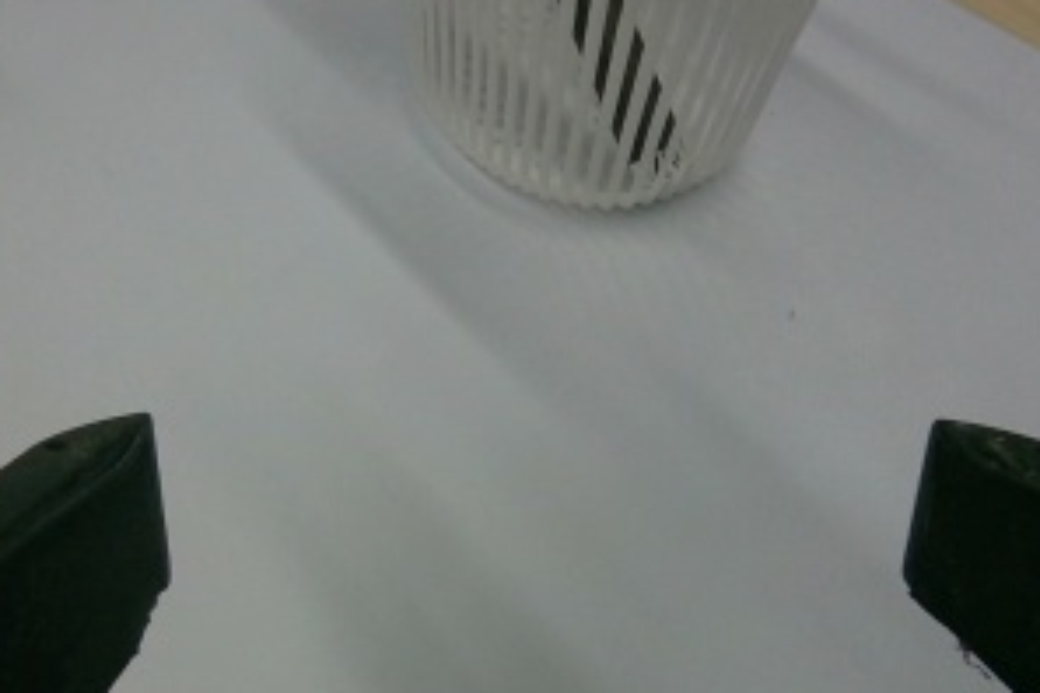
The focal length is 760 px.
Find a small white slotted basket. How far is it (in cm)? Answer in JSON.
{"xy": [597, 75], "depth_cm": 20.5}
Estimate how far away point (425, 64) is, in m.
0.242
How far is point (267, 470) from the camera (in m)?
0.210
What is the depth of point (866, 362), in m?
0.224
